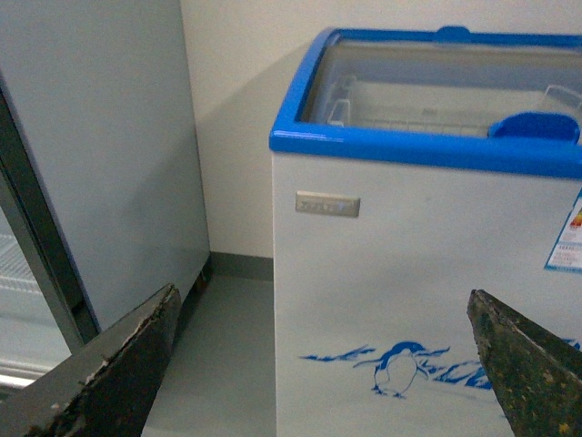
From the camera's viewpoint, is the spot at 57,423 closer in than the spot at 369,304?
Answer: yes
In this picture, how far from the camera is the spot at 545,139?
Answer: 0.347 meters
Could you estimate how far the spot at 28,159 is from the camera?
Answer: 0.492 meters
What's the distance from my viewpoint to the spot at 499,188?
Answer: 0.359 meters
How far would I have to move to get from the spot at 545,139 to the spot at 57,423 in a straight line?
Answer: 0.421 meters
